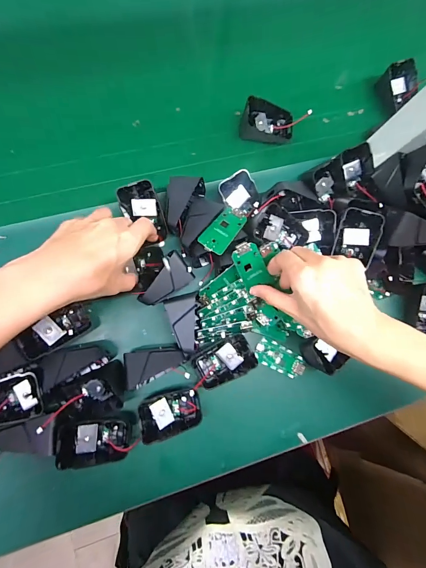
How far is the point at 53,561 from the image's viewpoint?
3.440 feet

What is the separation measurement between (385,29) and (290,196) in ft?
1.895

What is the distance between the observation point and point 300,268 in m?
0.271

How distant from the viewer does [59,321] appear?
0.333 meters

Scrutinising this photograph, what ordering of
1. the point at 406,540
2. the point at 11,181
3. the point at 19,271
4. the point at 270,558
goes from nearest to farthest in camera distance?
the point at 19,271
the point at 270,558
the point at 406,540
the point at 11,181

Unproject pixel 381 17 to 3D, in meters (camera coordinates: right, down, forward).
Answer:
(0.359, -0.566, 0.630)

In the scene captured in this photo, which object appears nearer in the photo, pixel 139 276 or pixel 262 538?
pixel 262 538

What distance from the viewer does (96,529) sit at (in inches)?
41.18

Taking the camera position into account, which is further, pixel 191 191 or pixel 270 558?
pixel 191 191

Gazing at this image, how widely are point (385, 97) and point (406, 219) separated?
22.5cm

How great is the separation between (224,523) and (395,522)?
0.768 feet

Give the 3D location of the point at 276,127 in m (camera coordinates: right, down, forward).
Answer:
(0.086, -0.214, 0.404)

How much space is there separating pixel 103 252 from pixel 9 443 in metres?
0.219

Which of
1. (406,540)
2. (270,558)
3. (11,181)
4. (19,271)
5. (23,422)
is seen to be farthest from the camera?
(11,181)

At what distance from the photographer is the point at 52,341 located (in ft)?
1.049

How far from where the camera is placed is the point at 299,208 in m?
0.375

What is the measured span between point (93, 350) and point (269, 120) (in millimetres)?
365

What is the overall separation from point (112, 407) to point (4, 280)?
0.177 m

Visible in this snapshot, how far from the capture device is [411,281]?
398 mm

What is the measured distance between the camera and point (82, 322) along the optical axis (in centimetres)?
34.0

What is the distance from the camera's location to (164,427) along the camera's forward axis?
12.82 inches

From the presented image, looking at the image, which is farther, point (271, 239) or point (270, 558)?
point (271, 239)

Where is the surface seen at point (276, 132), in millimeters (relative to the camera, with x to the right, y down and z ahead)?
(85, -203, 398)
